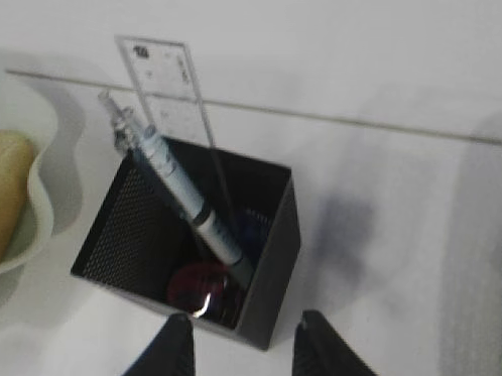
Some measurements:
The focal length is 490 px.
In its own frame, the gripper should go toward the slim translucent pen at pixel (177, 185) by one inch to the left and zero inches up.
From where the picture was taken, the slim translucent pen at pixel (177, 185) is about eight inches away.
